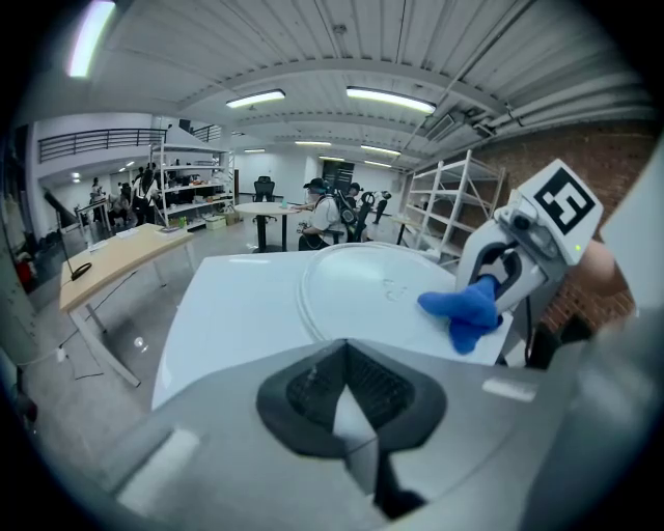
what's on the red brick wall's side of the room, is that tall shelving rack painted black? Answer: no, the tall rack by the brick wall is white or light grey, not black.
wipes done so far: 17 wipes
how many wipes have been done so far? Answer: 17 wipes
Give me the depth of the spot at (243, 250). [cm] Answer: 239 cm
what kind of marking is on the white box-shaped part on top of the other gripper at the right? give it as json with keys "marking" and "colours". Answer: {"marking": "square fiducial-style marker", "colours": ["black", "white"]}
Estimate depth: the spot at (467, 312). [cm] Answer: 11 cm
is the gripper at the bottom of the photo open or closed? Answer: it looks partly open, with a gap between its two dark fingers.
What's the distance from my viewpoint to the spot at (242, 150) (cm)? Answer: 458 cm
